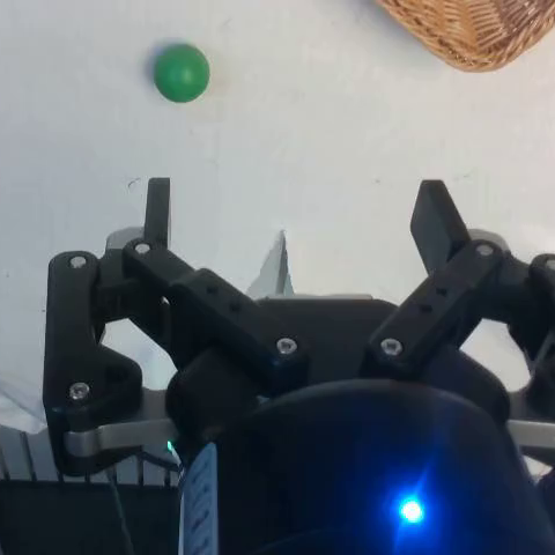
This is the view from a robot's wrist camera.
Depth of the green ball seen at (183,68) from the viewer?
0.526 metres
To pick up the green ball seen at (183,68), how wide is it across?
0.041 metres
